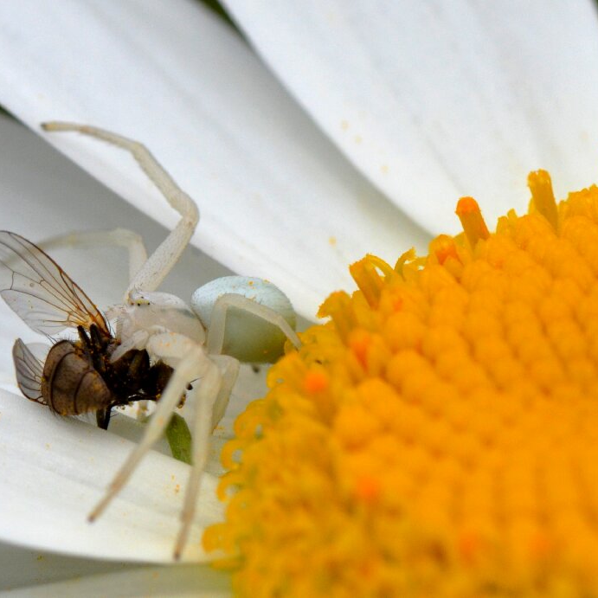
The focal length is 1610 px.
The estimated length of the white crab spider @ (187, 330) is 1.0 cm.
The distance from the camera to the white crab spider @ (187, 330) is 4.1 cm.
